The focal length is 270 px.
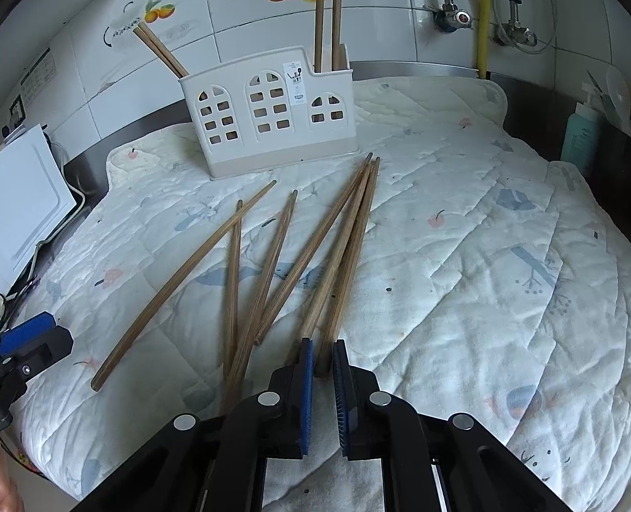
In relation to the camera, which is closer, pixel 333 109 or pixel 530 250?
pixel 530 250

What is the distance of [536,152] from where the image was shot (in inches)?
11.70

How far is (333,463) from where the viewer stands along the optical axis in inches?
3.37

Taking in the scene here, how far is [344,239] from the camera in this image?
0.610ft

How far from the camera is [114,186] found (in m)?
0.446

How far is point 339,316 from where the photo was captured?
0.140m

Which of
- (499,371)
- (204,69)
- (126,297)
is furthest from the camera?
(204,69)

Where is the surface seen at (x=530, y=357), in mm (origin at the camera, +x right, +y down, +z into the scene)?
(112, 50, 100)

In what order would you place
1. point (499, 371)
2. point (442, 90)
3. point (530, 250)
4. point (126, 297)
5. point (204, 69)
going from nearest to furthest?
point (499, 371) < point (530, 250) < point (126, 297) < point (204, 69) < point (442, 90)

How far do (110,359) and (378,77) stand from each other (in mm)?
490

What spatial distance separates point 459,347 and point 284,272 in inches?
4.48

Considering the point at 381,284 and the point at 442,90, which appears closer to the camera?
the point at 381,284

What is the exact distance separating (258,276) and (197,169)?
0.925 ft

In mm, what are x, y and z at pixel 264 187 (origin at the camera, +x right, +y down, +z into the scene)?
(-53, -72, 275)

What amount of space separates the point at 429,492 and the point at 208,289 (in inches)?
6.69

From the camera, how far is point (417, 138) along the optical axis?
340 millimetres

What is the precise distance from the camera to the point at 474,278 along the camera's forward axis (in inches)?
5.74

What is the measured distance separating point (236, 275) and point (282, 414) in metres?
0.120

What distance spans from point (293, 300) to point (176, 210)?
0.673 feet

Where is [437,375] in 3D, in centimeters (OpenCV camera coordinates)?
(5.6, 5.4, 10.8)

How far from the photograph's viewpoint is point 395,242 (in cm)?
18.1

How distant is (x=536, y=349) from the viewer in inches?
4.01

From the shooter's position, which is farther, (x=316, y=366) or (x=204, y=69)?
(x=204, y=69)
